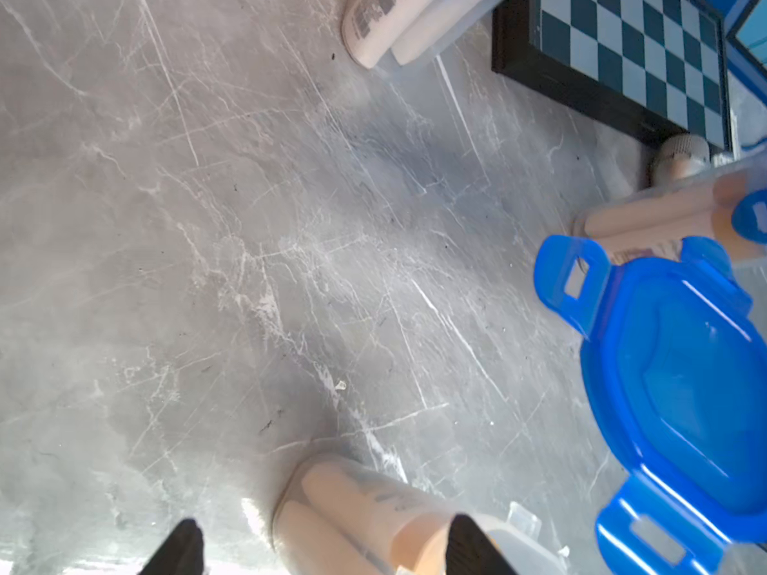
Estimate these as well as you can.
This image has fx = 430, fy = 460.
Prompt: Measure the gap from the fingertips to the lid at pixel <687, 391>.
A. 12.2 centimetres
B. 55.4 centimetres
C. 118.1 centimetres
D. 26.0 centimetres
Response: A

